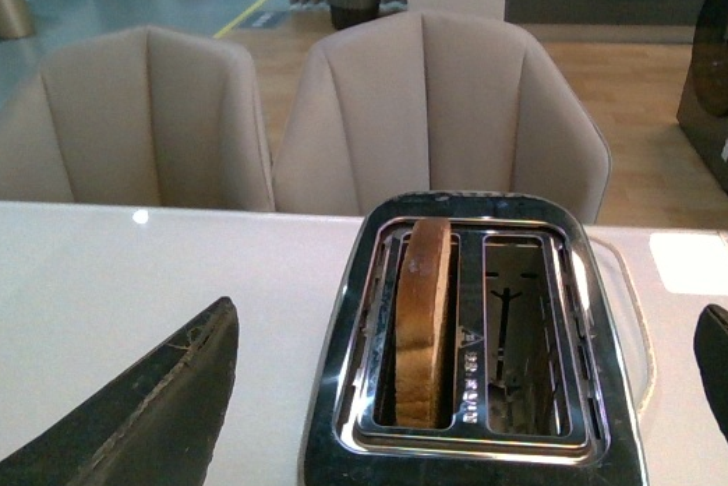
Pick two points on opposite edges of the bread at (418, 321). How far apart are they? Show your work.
Actual span ~ 2.7 cm
Opposite edges: (394, 320), (446, 324)
Span in pixels = sqrt((446 - 394)**2 + (324 - 320)**2) = 52 px
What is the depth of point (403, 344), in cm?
26.3
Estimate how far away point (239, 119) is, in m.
0.779
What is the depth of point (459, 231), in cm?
36.7
